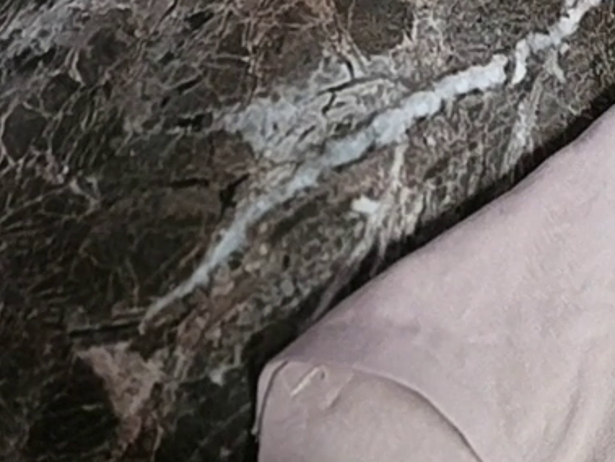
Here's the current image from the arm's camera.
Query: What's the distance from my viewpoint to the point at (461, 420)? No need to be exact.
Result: 108mm.
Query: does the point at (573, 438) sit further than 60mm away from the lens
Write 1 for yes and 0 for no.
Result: 1
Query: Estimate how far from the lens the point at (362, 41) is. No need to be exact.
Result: 108mm.
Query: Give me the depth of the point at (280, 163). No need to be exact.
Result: 102mm.
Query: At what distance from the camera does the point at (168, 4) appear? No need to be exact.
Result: 98mm.
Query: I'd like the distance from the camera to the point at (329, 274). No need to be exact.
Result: 103mm.
